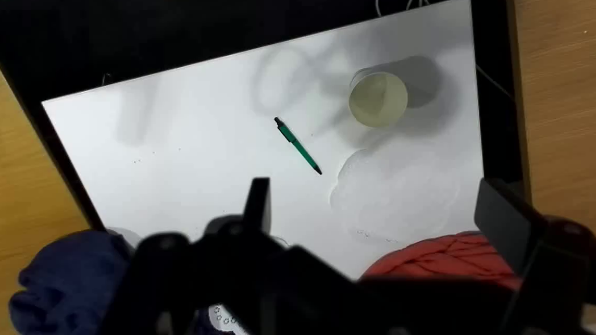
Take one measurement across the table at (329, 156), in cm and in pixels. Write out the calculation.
Physical size: about 75.4 cm
Edges: (98, 214), (479, 119)
Apparent size = sqrt((479 - 98)^2 + (214 - 119)^2) = 393 px
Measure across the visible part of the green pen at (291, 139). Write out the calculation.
Physical size: about 14.4 cm
Edges: (274, 118), (321, 174)
Apparent size = sqrt((321 - 274)^2 + (174 - 118)^2) = 73 px
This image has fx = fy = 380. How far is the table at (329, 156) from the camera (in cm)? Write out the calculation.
Depth = focal length * physical size / apparent size = 380 * 75.4 / 393 = 72.9 cm
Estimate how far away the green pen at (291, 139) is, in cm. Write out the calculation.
Depth = focal length * physical size / apparent size = 380 * 14.4 / 73 = 75.0 cm
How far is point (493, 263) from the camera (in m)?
0.772
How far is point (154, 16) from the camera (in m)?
1.277
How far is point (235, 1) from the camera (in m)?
1.266
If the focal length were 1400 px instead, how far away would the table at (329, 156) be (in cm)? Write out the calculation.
Depth = focal length * physical size / apparent size = 1400 * 75.4 / 393 = 268.6 cm
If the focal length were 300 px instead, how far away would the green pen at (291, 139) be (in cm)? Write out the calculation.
Depth = focal length * physical size / apparent size = 300 * 14.4 / 73 = 59.2 cm
